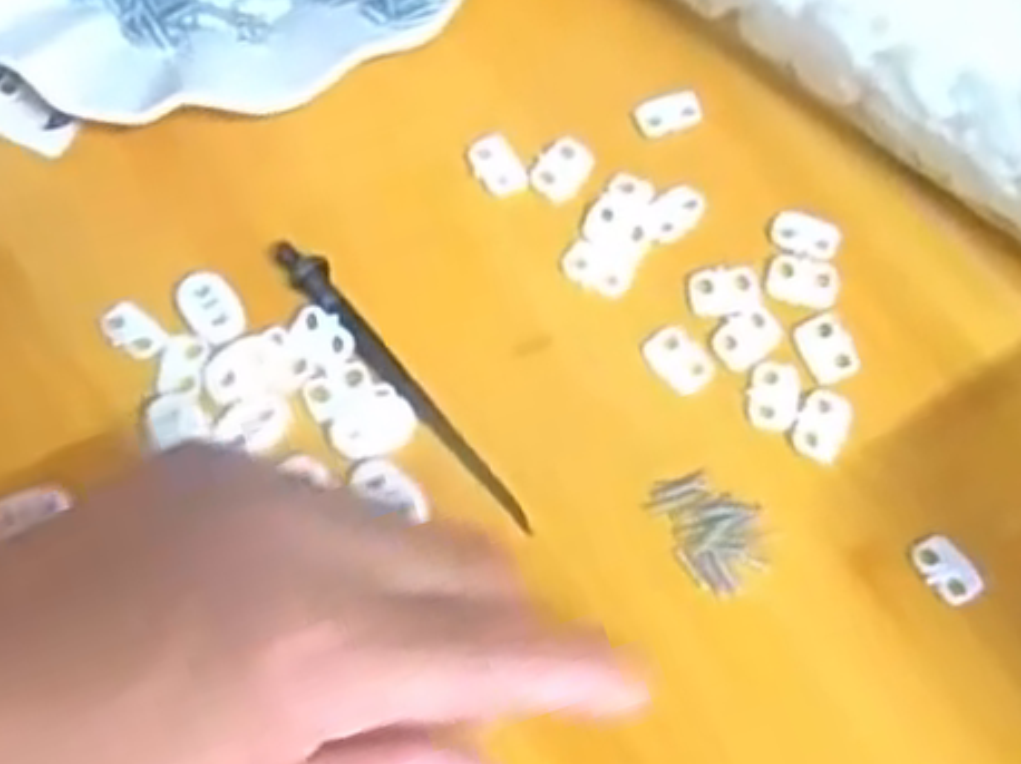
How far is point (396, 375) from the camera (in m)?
0.41
